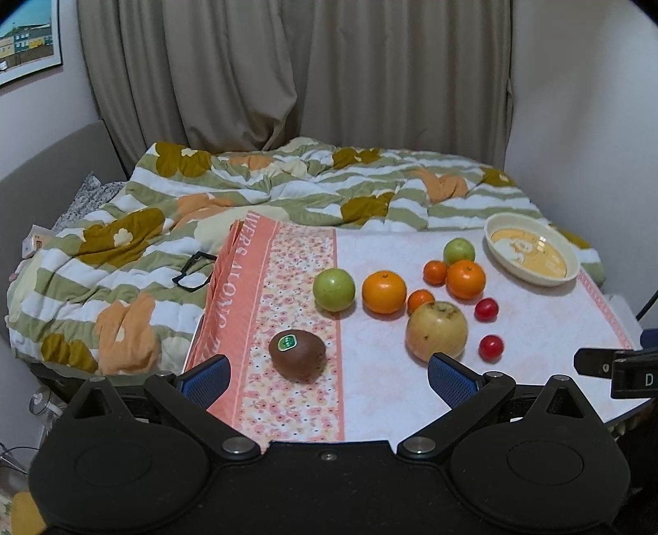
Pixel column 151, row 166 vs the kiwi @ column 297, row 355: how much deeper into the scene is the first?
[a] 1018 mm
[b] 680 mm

b

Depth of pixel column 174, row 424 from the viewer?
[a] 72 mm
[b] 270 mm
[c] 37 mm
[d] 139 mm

a

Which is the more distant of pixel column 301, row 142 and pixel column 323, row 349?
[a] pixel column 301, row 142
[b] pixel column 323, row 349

a

